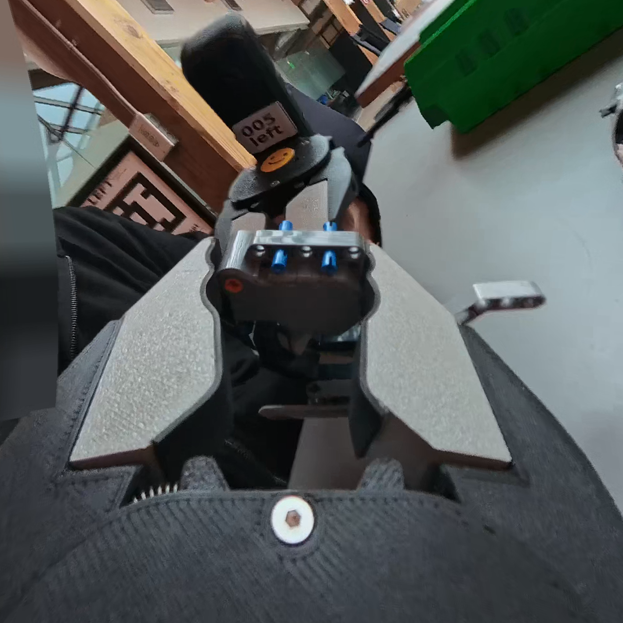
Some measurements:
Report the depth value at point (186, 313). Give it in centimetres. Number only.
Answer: 9.3
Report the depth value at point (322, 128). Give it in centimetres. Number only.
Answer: 130.7
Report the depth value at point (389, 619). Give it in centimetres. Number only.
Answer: 4.6
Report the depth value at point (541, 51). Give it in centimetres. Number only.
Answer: 31.4
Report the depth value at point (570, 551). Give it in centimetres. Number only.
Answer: 5.7
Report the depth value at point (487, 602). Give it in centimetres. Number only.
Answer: 4.8
